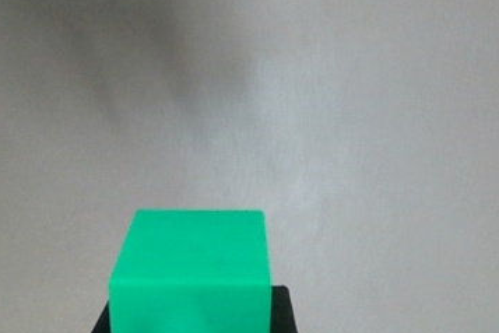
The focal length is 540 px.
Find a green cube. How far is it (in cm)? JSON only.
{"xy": [190, 287], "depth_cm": 11.2}
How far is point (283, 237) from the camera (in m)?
0.32
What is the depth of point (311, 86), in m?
0.31
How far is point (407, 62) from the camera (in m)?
0.31
